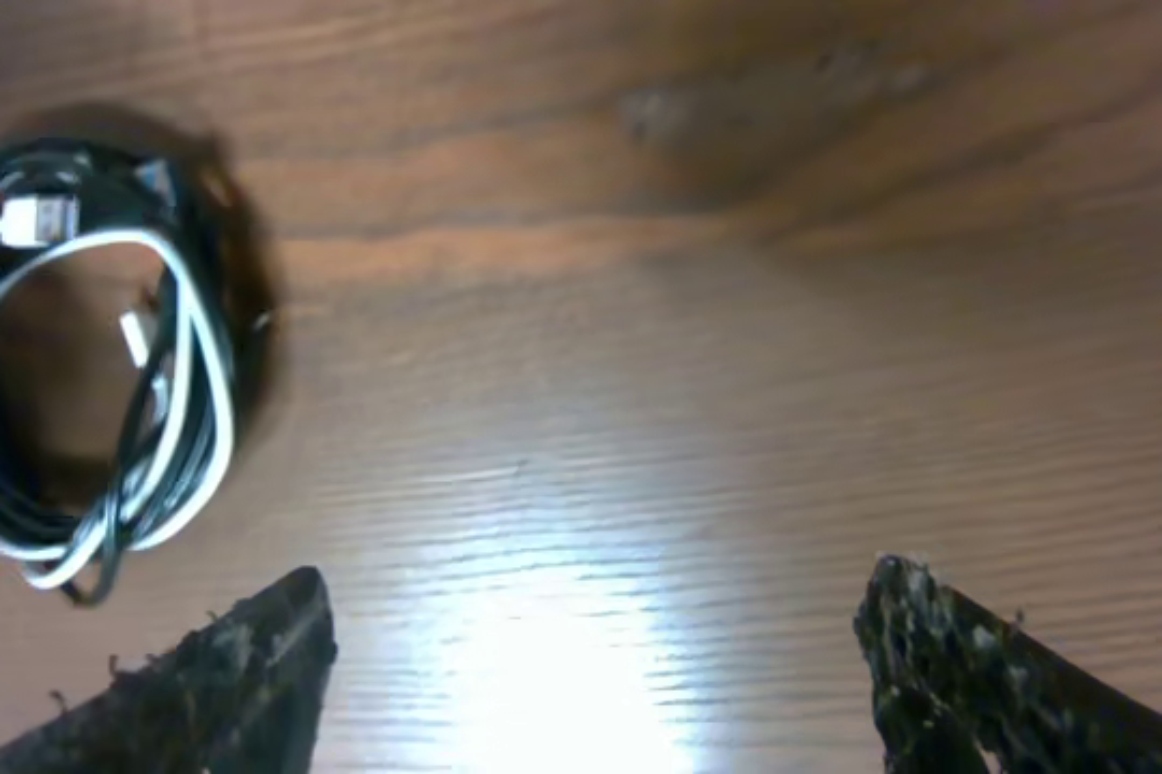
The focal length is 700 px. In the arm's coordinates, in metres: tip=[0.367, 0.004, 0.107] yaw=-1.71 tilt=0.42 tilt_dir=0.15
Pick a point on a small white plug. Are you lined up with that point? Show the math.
Small white plug: at (37, 216)
Going straight down, the gripper lands at: (633, 488)
Error right in the image ≈ -0.178 m
Error up in the image ≈ 0.081 m
Image right, in the arm's axes = (cos(yaw), sin(yaw)) = (cos(-1.71), sin(-1.71)) = (-0.139, -0.990)
Image up, in the arm's axes = (-sin(yaw), cos(yaw)) = (0.990, -0.139)
Move = error right × image right + error up × image up = -0.178 × (-0.139, -0.990) + 0.081 × (0.990, -0.139) = (0.105, 0.165) m
Goal = tip + move = (0.367, 0.004) + (0.105, 0.165) = (0.472, 0.169) m
Length of the move = √(0.105² + 0.165²) = 0.196 m
Lined up (within 0.02 m)? 0.196 ≥ 0.02, so no
